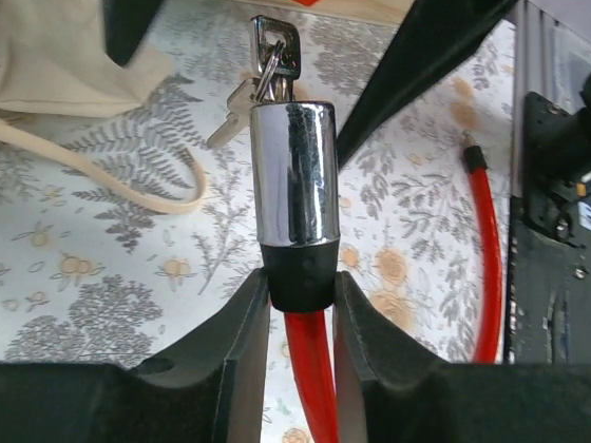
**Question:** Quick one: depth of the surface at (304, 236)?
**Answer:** 127 mm

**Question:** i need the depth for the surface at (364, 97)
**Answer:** 133 mm

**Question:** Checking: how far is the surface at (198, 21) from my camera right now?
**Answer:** 402 mm

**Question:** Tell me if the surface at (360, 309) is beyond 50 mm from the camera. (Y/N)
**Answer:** Y

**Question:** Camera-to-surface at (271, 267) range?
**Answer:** 132 mm

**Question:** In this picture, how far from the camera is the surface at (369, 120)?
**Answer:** 136 mm

